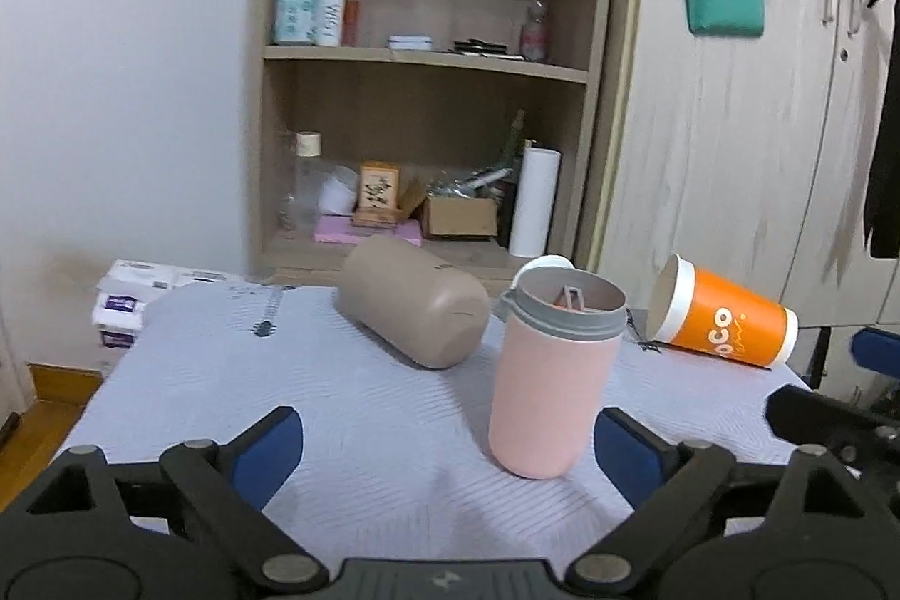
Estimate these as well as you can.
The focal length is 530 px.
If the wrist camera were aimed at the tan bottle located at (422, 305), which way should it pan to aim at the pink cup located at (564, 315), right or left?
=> right
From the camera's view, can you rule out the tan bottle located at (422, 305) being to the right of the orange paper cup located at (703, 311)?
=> yes
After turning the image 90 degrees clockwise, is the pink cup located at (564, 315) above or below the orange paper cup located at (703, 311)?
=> above
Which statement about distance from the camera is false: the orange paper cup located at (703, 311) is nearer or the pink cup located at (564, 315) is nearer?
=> the orange paper cup is nearer
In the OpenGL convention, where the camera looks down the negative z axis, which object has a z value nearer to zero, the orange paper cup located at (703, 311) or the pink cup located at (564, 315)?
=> the pink cup
